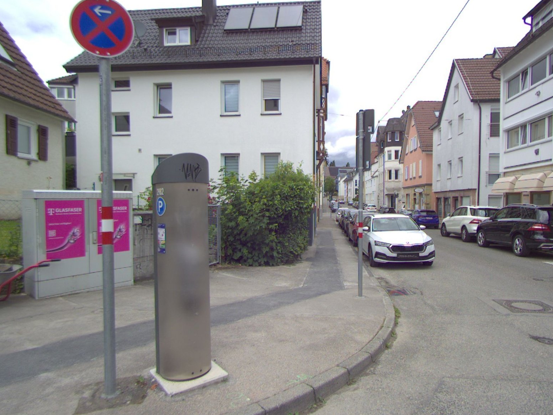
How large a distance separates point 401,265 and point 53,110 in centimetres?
1236

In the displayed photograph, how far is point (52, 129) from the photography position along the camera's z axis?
513 inches

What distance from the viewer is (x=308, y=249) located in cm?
1269

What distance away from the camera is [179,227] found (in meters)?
2.83

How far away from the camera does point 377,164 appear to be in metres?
69.8

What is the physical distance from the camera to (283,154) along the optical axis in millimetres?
14983

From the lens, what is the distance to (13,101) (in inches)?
439

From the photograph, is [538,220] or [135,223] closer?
[135,223]

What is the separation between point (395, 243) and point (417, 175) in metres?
32.6

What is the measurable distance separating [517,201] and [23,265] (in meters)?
21.3

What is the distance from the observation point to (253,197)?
345 inches

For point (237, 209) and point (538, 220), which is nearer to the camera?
point (237, 209)

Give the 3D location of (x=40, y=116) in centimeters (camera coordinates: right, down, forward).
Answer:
(-796, -296, 1236)

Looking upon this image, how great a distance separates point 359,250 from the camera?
1280cm

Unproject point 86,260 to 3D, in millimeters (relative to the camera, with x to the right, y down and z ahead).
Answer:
(-2930, 786, 5600)

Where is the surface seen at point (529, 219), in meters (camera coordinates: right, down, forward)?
(8.31, 0.39, 11.16)

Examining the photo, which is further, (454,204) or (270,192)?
(454,204)

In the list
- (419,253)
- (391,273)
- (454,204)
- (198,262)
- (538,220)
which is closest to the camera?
(198,262)

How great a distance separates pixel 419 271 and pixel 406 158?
1540 inches

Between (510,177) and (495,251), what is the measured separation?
8.26 meters

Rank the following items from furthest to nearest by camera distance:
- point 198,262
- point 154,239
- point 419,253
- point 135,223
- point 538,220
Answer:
point 538,220, point 419,253, point 198,262, point 135,223, point 154,239

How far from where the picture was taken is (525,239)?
11344 mm

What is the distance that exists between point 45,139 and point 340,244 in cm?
1143
